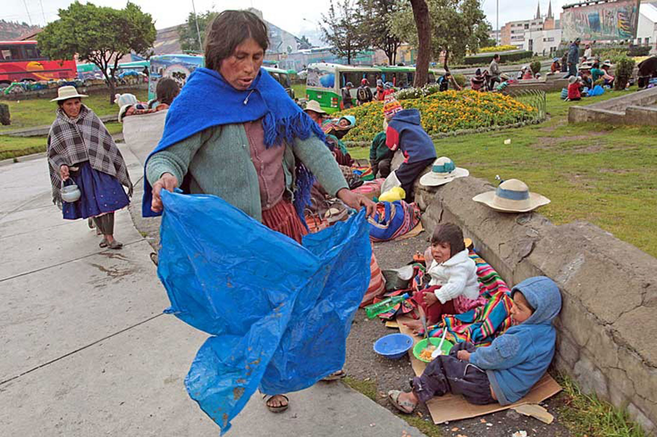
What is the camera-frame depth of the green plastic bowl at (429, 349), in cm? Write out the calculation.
Opposite edges: (413, 356), (450, 341)
Physical size across the line of sight ≈ 23.7 cm
Size in pixels = √((450 − 413)² + (356 − 341)²) = 40 px
Focal length ≈ 480 px
Depth = focal length × physical size / size in pixels = 480 × 23.7 / 40 = 284.4 cm
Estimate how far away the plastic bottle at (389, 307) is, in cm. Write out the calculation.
Opposite edges: (366, 314), (409, 296)
Physical size across the line of sight ≈ 33.8 cm
Size in pixels = √((409 − 366)² + (314 − 296)²) = 47 px
Depth = focal length × physical size / size in pixels = 480 × 33.8 / 47 = 345.2 cm
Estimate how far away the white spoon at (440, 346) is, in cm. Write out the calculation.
Opposite edges: (447, 329), (431, 358)
Physical size across the line of sight ≈ 19.2 cm
Size in pixels = √((447 − 431)² + (358 − 329)²) = 33 px
Depth = focal length × physical size / size in pixels = 480 × 19.2 / 33 = 279.3 cm
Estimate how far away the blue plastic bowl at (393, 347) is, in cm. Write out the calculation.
Opposite edges: (373, 347), (413, 345)
Physical size across the line of sight ≈ 24.5 cm
Size in pixels = √((413 − 373)² + (347 − 345)²) = 40 px
Depth = focal length × physical size / size in pixels = 480 × 24.5 / 40 = 294.0 cm
